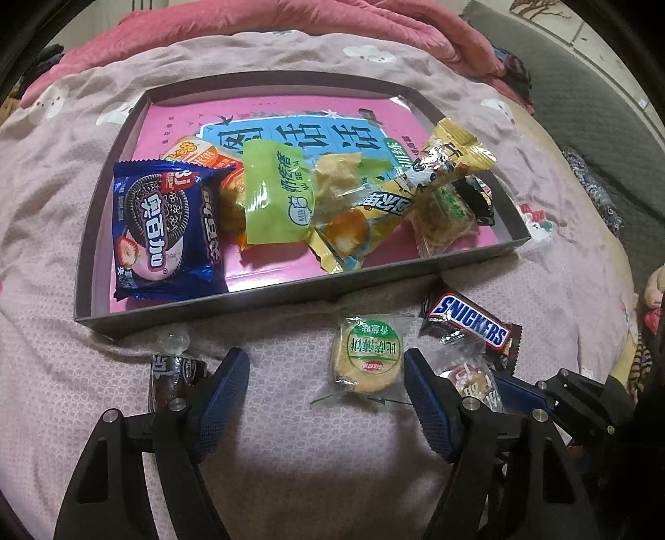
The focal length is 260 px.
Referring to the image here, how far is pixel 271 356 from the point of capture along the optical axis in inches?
4.61

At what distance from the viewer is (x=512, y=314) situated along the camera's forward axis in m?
0.16

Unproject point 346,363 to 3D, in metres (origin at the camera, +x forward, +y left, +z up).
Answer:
(0.110, -0.009, -0.035)

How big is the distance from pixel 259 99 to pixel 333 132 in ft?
0.29

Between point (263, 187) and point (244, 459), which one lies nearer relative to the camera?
point (244, 459)

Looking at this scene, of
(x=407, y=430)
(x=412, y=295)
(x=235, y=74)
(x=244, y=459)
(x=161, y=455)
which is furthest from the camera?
(x=235, y=74)

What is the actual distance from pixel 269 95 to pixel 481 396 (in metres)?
0.30

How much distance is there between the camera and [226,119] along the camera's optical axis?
0.18m

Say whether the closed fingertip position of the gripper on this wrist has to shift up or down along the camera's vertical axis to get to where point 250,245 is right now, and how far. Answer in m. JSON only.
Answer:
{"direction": "up", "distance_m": 0.055}

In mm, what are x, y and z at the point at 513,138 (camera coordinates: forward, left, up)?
(275, -292, 230)

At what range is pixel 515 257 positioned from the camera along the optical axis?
0.18 metres

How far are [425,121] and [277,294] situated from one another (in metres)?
0.26

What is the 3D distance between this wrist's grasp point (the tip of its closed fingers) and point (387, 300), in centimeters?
4.4

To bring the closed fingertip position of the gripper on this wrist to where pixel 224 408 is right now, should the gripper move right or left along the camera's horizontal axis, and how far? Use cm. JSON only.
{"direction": "left", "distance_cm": 3.8}

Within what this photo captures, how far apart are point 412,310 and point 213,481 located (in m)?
0.14

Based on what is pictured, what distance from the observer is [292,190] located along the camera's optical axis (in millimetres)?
136

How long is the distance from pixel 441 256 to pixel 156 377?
5.77 inches

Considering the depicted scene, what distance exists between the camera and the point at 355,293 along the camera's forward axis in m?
0.14

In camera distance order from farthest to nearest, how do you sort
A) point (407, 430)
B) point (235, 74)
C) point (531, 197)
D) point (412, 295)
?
point (531, 197), point (235, 74), point (412, 295), point (407, 430)

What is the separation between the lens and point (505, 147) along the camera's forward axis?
269 mm

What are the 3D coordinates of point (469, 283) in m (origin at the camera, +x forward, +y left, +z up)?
(0.161, -0.099, 0.000)

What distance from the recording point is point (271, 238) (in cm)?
12.4

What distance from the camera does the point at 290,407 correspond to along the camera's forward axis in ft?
0.36

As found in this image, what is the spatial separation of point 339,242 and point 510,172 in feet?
0.97

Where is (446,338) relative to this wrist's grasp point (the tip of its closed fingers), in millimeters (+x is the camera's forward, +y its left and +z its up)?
(2, -68, 4)

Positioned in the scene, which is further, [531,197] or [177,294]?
[531,197]

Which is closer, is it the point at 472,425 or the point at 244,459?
the point at 472,425
